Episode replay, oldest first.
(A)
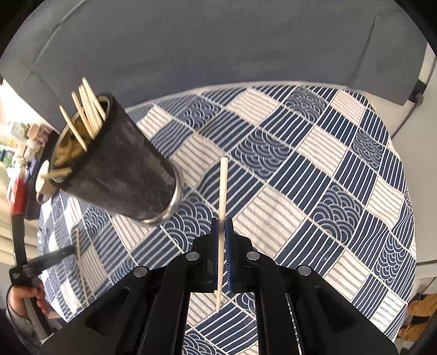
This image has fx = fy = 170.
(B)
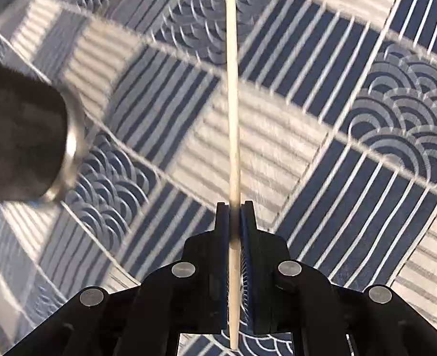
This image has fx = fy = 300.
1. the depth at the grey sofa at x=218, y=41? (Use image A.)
8.5 inches
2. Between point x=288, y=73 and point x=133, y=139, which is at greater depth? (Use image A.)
Point x=288, y=73
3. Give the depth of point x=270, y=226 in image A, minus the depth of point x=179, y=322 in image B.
5.2 inches
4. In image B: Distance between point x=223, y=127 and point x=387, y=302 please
5.6 inches
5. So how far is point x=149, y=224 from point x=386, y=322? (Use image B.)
6.5 inches
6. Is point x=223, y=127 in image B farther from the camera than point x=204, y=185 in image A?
No
